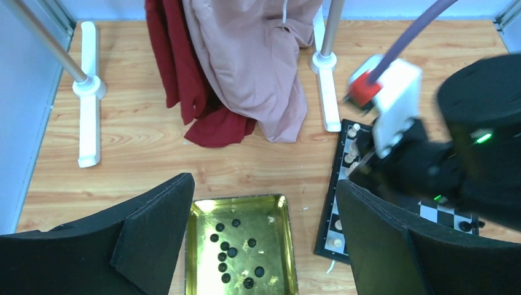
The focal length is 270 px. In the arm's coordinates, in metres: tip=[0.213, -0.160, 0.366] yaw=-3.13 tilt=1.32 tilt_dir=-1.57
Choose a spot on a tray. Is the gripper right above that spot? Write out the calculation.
Tray: pixel (261, 212)
Going straight down, the gripper lands at: (254, 246)
Offset right in the image: about 0.011 m
Offset up in the image: about 0.061 m
Image right, in the arm's axes = (cos(yaw), sin(yaw)) = (cos(-3.13), sin(-3.13)) = (-1.000, -0.012)
Image up, in the arm's axes = (-sin(yaw), cos(yaw)) = (0.012, -1.000)
Move = offset right * image right + offset up * image up = 0.011 * (-1.000, -0.012) + 0.061 * (0.012, -1.000) = (-0.010, -0.061) m
New position = tip + move = (0.213, -0.160) + (-0.010, -0.061) = (0.203, -0.221) m
Distance to move = sqrt((-0.010)^2 + (-0.061)^2) = 0.062 m
Lined up (within 0.02 m)? 0.062 >= 0.02, so no
